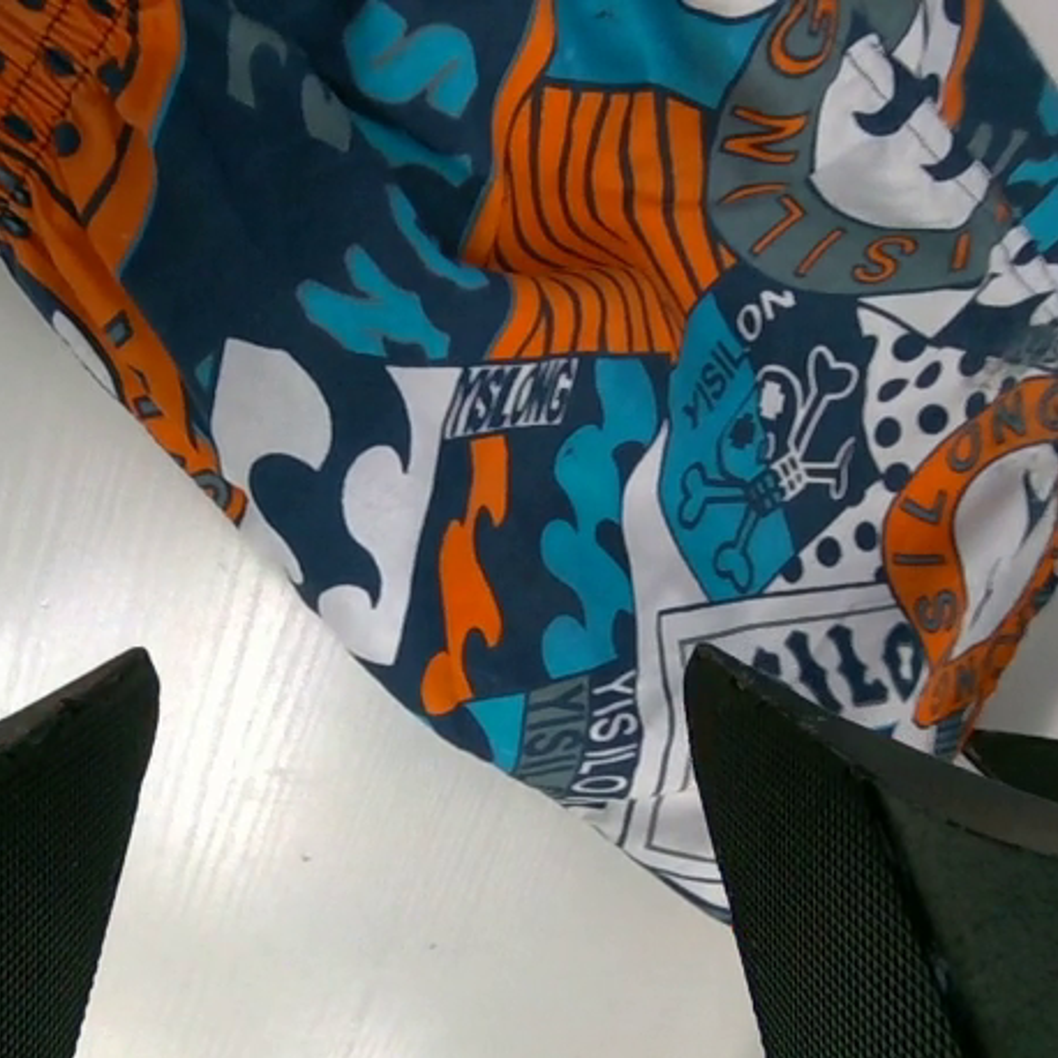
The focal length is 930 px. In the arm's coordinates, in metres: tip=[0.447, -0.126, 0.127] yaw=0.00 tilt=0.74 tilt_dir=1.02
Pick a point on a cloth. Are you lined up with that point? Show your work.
Cloth: at (601, 336)
Where the gripper would land if lowered straight down: (252, 500)
Offset right in the image ≈ 0.104 m
Offset up in the image ≈ 0.038 m
Image right, in the arm's axes = (cos(yaw), sin(yaw)) = (cos(0.00), sin(0.00)) = (1.000, 0.000)
Image up, in the arm's axes = (-sin(yaw), cos(yaw)) = (0.000, 1.000)
Move = offset right × image right + offset up × image up = 0.104 × (1.000, 0.000) + 0.038 × (0.000, 1.000) = (0.104, 0.038) m
New position = tip + move = (0.447, -0.126) + (0.104, 0.038) = (0.551, -0.088) m
Length of the move = √(0.104² + 0.038²) = 0.111 m
Lined up (within 0.02 m)? 0.111 ≥ 0.02, so no
